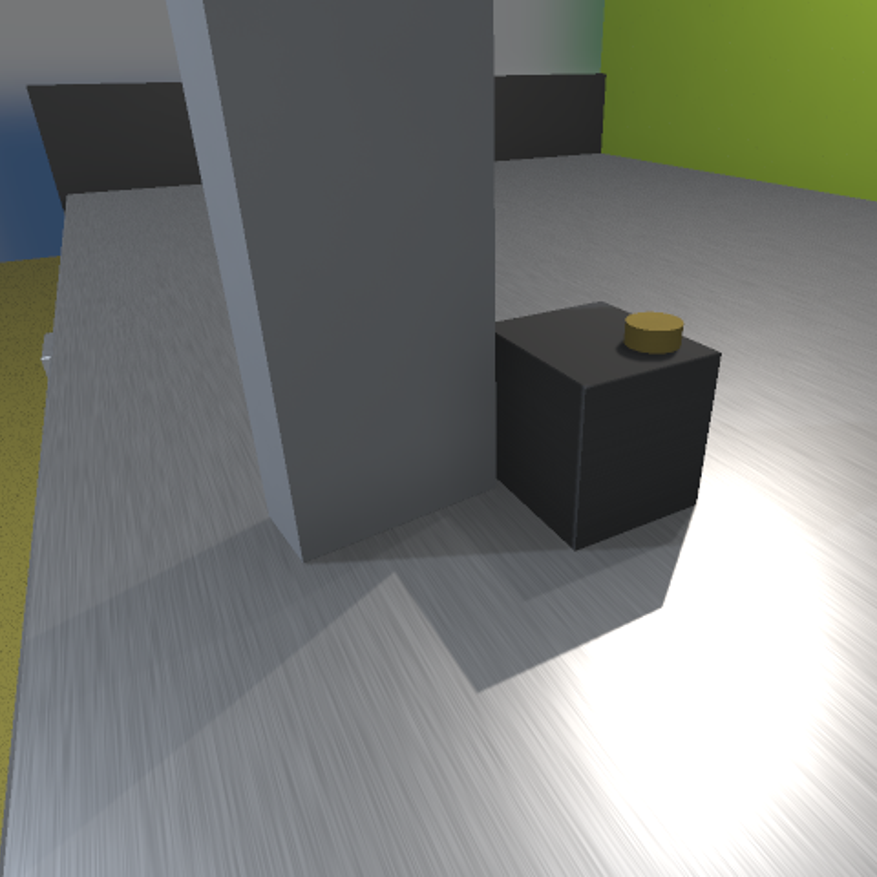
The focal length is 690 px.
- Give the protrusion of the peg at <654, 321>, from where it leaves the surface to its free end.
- 9mm
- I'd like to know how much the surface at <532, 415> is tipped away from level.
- 90°
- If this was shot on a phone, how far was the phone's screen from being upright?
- 29°
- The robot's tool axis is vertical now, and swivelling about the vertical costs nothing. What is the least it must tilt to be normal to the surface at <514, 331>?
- 1°
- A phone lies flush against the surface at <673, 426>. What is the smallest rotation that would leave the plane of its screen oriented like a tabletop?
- 90°
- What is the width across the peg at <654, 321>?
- 22mm
